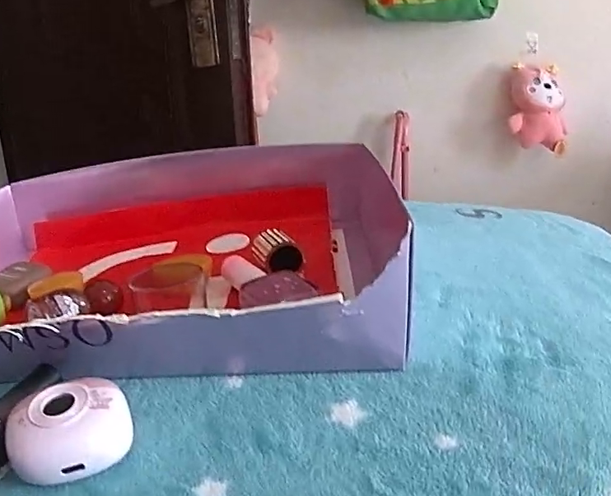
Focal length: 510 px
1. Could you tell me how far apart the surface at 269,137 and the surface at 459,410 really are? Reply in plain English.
About 1.211 meters, straight-line.
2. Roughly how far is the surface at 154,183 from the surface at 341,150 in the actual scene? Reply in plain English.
roughly 0.150 meters
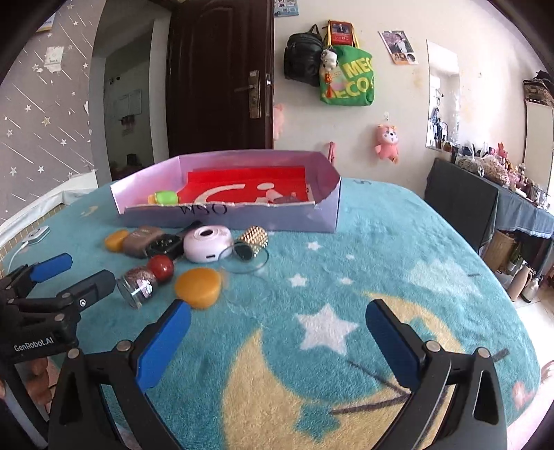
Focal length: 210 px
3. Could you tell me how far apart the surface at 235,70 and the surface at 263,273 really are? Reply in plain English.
About 1.121 meters, straight-line.
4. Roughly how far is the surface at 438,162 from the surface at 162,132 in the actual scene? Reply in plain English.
roughly 1.965 meters
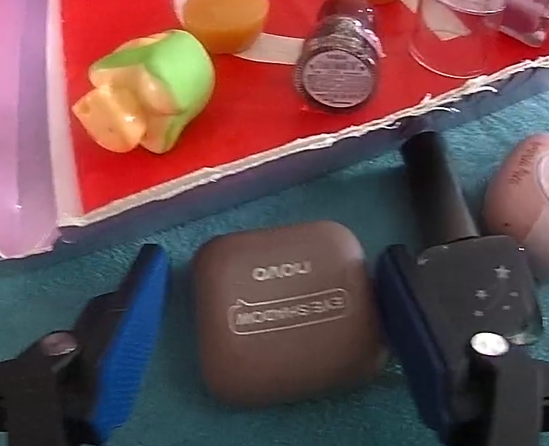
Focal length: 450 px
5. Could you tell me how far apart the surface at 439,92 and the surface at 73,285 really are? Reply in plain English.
About 0.154 meters, straight-line.
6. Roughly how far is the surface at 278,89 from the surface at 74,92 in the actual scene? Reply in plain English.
roughly 0.086 meters
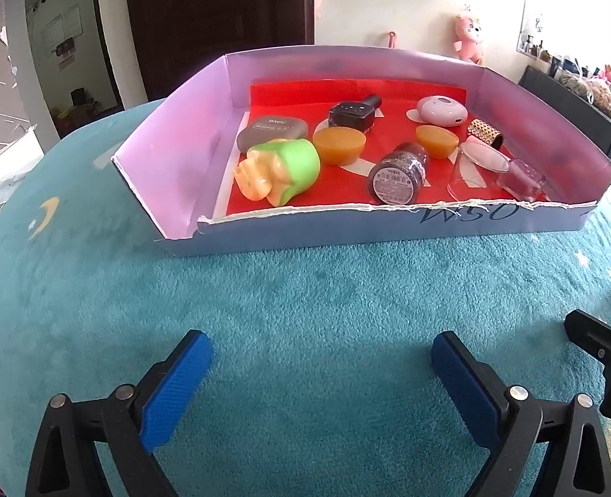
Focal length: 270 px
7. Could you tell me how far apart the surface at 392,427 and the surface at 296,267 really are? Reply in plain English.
About 0.086 meters, straight-line.
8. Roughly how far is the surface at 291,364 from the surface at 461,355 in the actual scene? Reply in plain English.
roughly 0.066 meters
